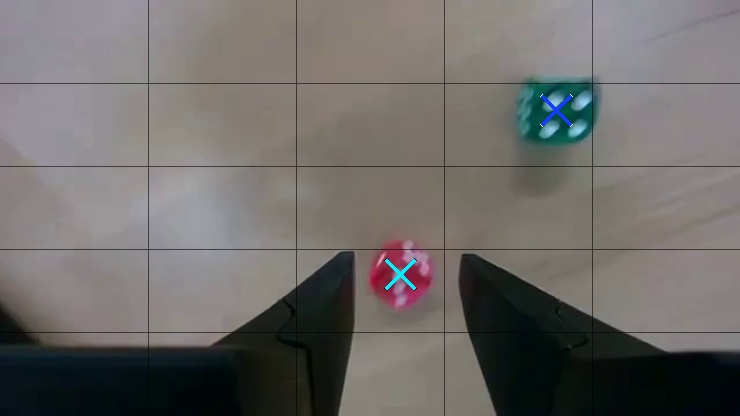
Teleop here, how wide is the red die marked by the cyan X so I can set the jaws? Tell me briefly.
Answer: Close to 1.7 cm.
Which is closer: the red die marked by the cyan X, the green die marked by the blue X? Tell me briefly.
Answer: The green die is the nearer one.
